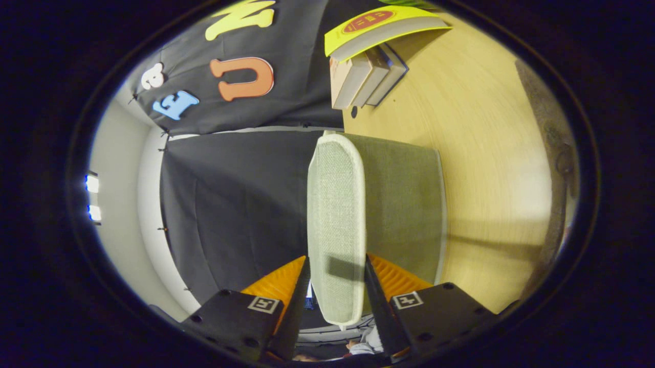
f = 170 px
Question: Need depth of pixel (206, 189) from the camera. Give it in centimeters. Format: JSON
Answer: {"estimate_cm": 86.4}

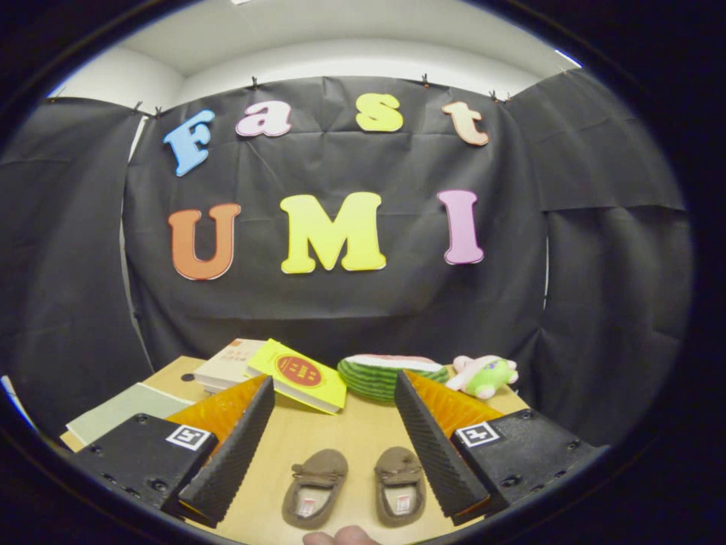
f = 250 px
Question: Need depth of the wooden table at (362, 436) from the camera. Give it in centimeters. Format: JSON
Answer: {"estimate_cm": 42.7}

